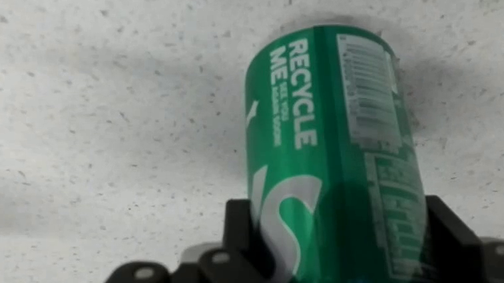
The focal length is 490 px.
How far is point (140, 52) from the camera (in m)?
0.185
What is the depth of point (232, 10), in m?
0.171
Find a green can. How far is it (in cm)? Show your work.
Pixel: (326, 124)
Opposite edges: (247, 183), (418, 171)
Apparent size = √((418 − 247)² + (183 − 171)²) = 171 px
Actual size ≈ 5.3 cm
Depth = focal length × actual size ÷ apparent size = 490 × 5.3 ÷ 171 = 15.2 cm
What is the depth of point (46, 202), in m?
0.263
